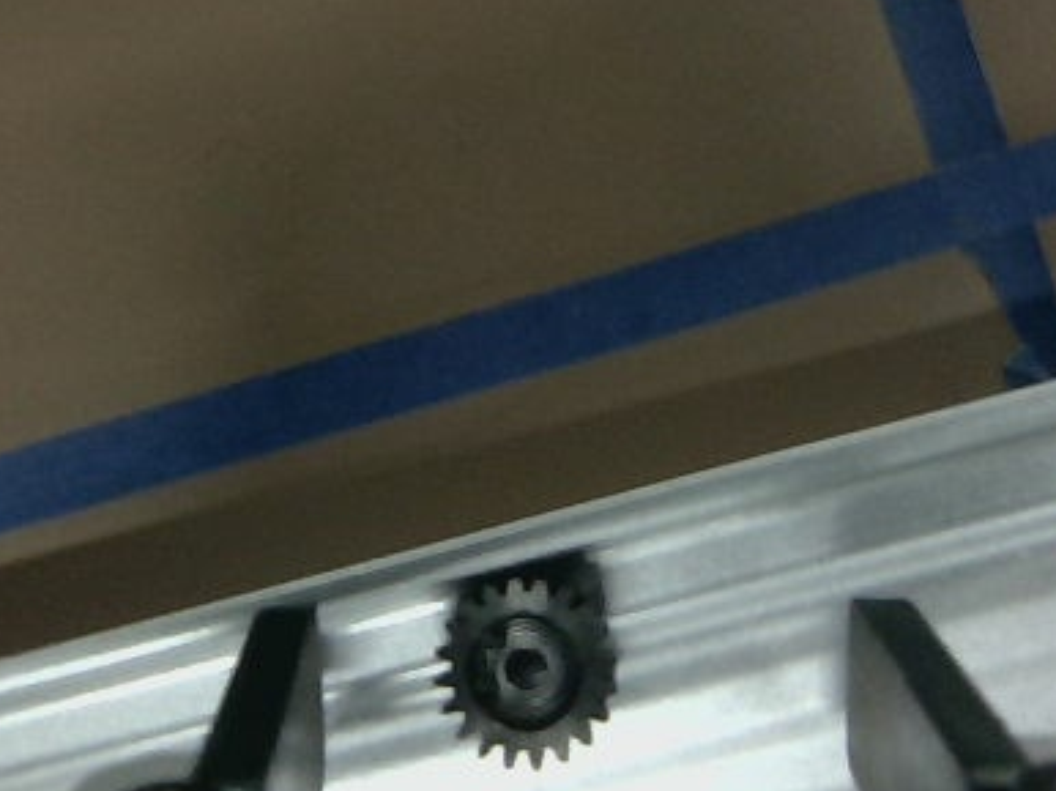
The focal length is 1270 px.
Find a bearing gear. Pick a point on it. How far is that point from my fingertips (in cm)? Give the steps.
Where the fingertips would meet: at (580, 666), depth: about 16.0 cm
Bearing gear: at (526, 647), depth: about 15.1 cm
Forward = object depth - fingertip depth = 15.1 - 16.0 = -0.9 cm
Right of the fingertips: about -0.7 cm
Down from the fingertips: about -0.6 cm
Straight-line distance = sqrt(forward^2 + right^2 + down^2) = sqrt((-0.9)^2 + (-0.7)^2 + (-0.6)^2) = 1.3 cm
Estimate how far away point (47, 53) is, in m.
0.171
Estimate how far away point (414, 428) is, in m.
0.165
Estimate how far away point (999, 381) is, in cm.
16.2
